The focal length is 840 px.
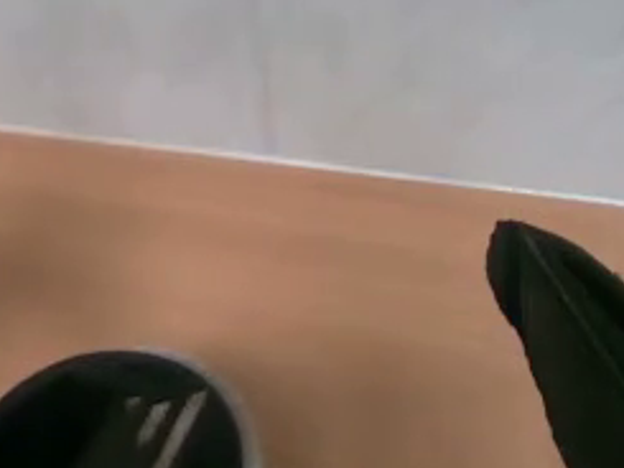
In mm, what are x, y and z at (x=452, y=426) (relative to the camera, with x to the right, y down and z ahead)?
(95, 136, 622)

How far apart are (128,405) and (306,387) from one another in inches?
10.70

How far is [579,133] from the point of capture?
0.77 m

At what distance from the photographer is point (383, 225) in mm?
795

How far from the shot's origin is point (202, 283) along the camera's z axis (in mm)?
755

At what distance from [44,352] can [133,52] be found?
337 millimetres

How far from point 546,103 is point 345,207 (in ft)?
0.63

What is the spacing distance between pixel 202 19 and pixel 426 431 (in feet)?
1.42

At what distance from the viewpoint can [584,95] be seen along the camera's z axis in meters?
0.74

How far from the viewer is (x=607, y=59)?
0.71 metres

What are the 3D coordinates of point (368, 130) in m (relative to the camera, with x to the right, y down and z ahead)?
(0.048, -0.098, 0.830)

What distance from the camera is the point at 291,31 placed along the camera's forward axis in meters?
0.78

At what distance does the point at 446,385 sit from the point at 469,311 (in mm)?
77

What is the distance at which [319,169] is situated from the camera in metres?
0.88

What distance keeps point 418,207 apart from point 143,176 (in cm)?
29.0

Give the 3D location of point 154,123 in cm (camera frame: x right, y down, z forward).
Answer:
(-17.5, -12.4, 91.5)

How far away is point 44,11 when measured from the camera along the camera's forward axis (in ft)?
2.80

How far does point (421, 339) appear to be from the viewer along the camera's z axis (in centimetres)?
68.6
